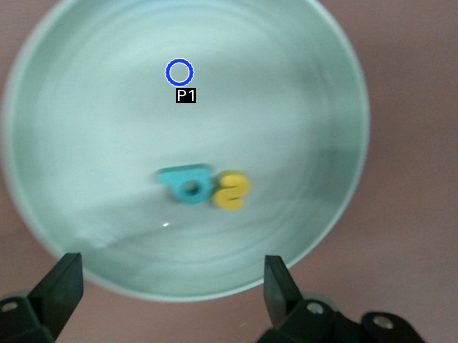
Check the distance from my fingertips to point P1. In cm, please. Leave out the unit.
10.4
